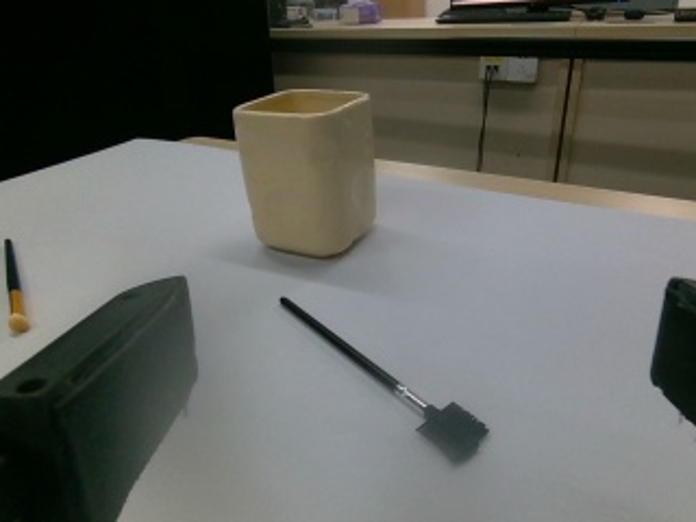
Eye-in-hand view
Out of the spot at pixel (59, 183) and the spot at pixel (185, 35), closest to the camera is the spot at pixel (59, 183).
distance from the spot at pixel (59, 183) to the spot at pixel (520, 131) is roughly 1287 millimeters
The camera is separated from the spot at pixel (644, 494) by 177 millimeters.
